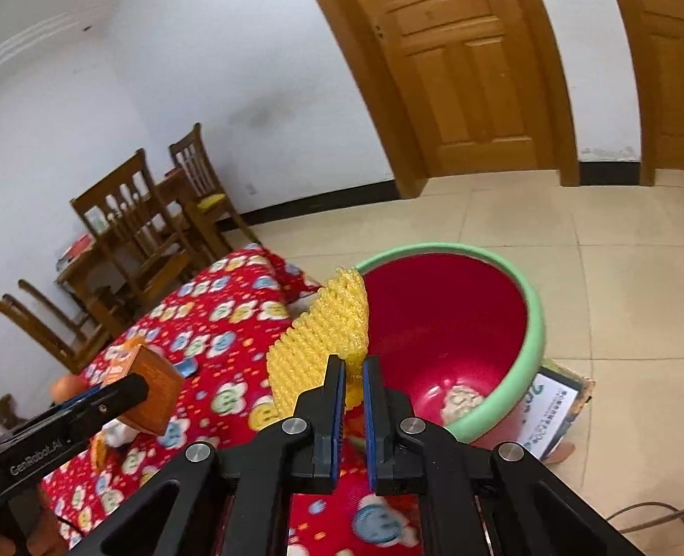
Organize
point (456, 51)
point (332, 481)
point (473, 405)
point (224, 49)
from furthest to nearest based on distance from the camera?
point (224, 49), point (456, 51), point (473, 405), point (332, 481)

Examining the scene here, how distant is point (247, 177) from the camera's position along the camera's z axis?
7.073 ft

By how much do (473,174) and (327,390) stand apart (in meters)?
1.806

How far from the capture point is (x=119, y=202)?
41.14 inches

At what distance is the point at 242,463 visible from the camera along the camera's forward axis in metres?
0.066

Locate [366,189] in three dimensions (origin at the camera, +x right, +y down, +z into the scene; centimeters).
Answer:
(13.8, -52.0, 178.5)

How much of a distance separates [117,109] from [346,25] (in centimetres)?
221.3

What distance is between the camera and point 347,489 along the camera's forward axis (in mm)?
154

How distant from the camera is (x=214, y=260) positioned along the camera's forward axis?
1.691 meters

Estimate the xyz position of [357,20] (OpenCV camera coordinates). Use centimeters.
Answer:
(6.2, -129.5, 118.5)

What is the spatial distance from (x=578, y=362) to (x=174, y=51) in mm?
2747

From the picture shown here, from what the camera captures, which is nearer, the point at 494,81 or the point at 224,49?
the point at 494,81

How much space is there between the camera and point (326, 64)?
4.369 ft

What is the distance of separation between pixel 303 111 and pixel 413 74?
0.646m

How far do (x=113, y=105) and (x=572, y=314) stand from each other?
3.392 metres

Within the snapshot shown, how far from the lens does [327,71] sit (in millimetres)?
1361

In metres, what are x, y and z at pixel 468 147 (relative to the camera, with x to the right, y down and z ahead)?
(0.688, -0.725, 1.528)

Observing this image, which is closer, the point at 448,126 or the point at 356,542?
the point at 356,542

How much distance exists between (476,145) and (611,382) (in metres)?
1.381

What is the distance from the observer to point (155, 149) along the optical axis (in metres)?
2.376

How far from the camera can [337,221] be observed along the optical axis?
1839mm

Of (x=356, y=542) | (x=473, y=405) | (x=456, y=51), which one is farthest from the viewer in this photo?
(x=456, y=51)
